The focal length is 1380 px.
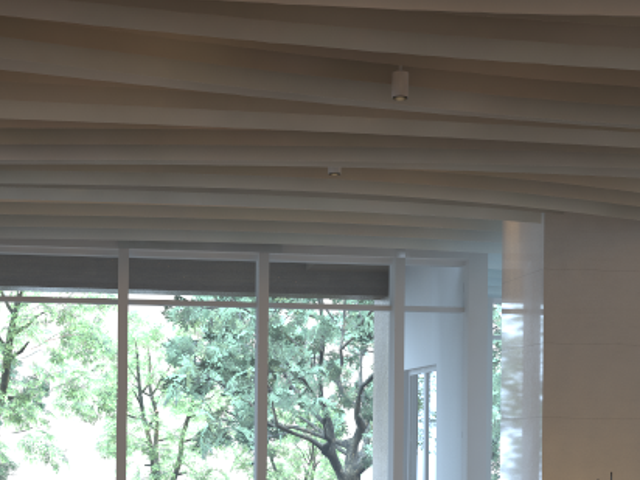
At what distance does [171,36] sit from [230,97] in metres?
1.18

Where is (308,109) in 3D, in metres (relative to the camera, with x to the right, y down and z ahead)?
(-0.07, -0.75, 8.17)

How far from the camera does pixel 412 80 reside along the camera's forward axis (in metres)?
7.50

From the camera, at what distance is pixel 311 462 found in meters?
13.8

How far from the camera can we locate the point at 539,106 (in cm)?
782

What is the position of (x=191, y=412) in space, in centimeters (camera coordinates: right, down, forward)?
(-128, 172, 1366)

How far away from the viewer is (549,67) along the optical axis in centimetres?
767

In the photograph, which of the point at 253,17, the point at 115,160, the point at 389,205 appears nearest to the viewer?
the point at 253,17

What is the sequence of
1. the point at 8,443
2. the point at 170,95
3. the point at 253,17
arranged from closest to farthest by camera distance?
the point at 253,17 → the point at 170,95 → the point at 8,443

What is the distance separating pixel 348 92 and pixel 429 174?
3.04 meters

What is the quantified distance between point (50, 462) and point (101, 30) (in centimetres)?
743

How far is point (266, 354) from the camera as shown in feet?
44.7

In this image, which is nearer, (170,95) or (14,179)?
(170,95)

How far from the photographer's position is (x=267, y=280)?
13.7 meters

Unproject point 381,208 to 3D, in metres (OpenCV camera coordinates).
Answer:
(0.49, -0.24, 11.18)

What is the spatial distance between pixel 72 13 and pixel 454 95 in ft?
7.79

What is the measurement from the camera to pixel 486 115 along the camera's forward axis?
782 cm

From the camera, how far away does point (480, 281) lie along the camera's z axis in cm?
1405

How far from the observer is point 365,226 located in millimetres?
13086

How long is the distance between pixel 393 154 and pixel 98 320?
213 inches

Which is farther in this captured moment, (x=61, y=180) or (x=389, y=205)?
(x=389, y=205)

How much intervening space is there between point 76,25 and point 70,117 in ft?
4.19

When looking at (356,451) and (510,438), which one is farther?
(356,451)
